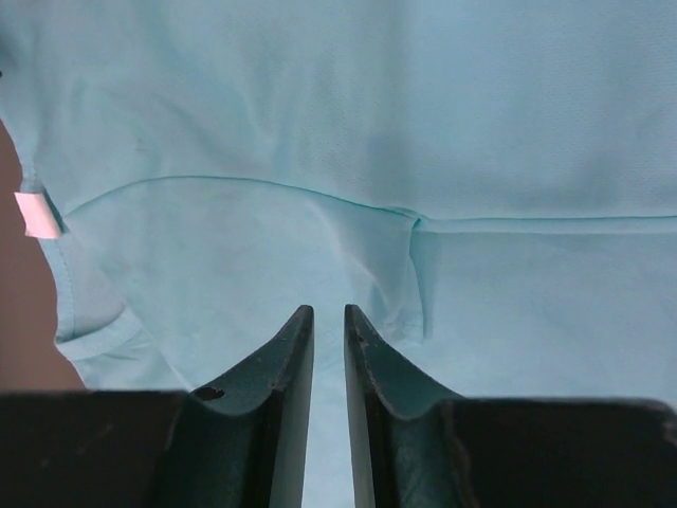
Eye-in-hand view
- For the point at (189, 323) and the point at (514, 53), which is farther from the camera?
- The point at (189, 323).
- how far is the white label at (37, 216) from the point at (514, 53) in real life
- 24.3 centimetres.
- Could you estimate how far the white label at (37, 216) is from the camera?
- 22.2 centimetres.
